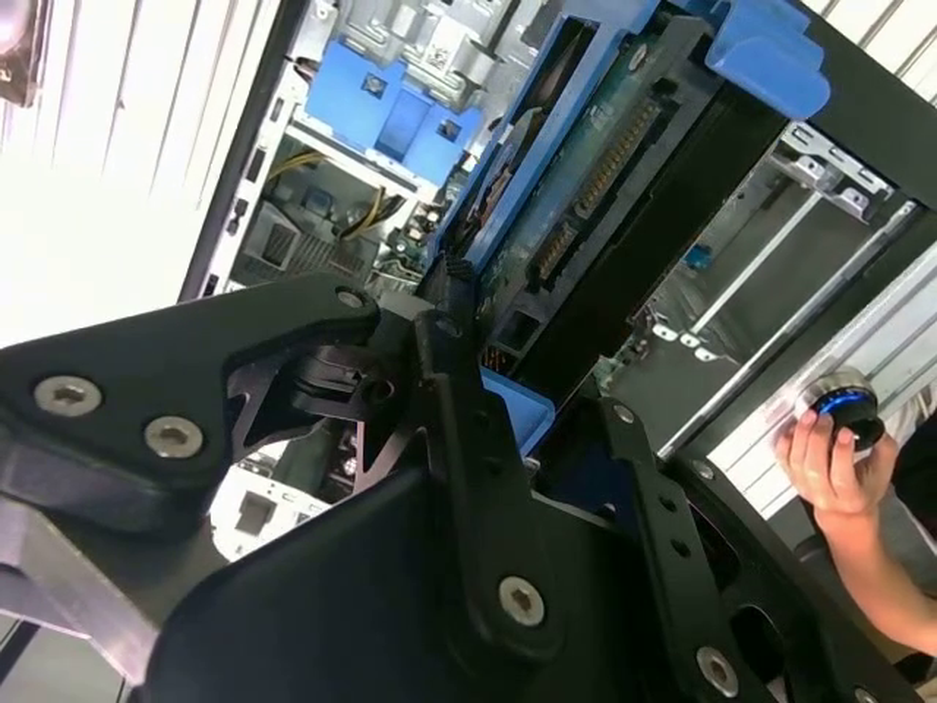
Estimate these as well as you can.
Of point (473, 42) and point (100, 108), point (100, 108) is lower.
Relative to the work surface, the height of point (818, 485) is 0.06m.
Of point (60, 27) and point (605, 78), point (605, 78) is higher.
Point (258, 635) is 0.45m above the work surface.
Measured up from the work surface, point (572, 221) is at 0.38m.
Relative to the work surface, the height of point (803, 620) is 0.43m.
